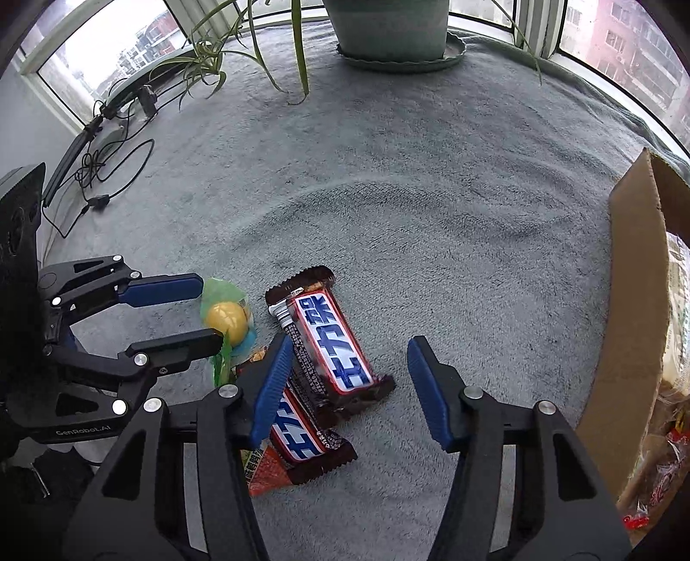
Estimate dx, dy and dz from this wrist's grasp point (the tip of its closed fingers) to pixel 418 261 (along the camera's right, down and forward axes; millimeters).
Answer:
(39, -43, 14)

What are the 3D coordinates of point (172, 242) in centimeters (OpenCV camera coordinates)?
(-14.7, -2.6, 19.0)

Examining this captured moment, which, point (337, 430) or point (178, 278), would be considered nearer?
point (337, 430)

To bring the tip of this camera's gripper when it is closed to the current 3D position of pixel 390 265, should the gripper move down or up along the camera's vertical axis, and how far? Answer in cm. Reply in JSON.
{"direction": "up", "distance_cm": 4.1}

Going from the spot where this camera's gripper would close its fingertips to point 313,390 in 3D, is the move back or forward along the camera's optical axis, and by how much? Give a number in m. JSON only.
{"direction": "back", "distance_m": 0.019}

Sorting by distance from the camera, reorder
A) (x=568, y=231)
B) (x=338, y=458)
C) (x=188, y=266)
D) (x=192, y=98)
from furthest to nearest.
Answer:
1. (x=192, y=98)
2. (x=188, y=266)
3. (x=568, y=231)
4. (x=338, y=458)

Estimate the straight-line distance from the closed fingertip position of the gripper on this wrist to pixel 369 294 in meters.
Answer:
0.03

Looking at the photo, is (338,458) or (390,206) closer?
(338,458)

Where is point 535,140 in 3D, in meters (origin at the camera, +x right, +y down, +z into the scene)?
(0.155, -0.108, 0.156)

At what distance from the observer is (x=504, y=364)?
0.11 meters

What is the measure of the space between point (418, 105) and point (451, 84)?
0.06 metres

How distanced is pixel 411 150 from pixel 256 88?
224 millimetres

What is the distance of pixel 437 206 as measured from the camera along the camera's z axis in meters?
0.15

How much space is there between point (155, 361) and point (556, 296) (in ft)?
0.71

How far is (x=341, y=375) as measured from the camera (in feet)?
0.36

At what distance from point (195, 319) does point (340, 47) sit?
31.0 cm

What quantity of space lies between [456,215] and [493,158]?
6.3 cm

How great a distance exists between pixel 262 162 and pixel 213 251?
0.271ft

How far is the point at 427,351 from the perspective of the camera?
0.326ft

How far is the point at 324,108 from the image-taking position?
0.681 feet

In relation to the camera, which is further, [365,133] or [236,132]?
[236,132]

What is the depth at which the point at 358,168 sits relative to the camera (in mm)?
174

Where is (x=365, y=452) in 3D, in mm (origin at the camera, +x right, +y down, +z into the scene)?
(10, 92, 114)

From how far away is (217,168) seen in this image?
0.21 metres

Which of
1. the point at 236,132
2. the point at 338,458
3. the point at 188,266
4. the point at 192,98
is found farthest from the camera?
the point at 192,98

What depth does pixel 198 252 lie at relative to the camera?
0.18 m

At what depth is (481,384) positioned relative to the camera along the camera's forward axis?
114mm
